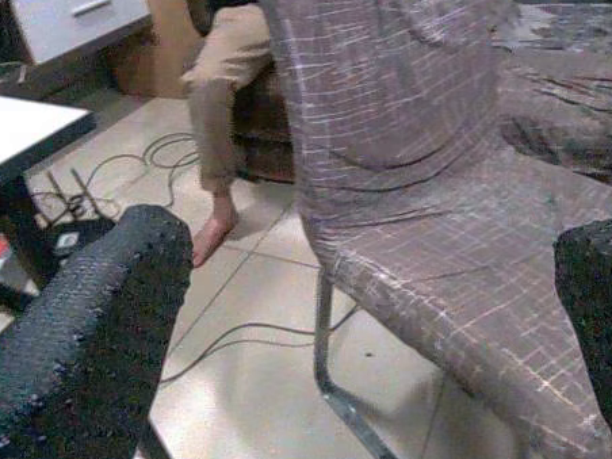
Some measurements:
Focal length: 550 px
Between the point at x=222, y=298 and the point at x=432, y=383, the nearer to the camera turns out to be the point at x=432, y=383.
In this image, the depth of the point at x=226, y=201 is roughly 1.350 m.
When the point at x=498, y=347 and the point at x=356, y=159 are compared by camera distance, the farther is the point at x=356, y=159.
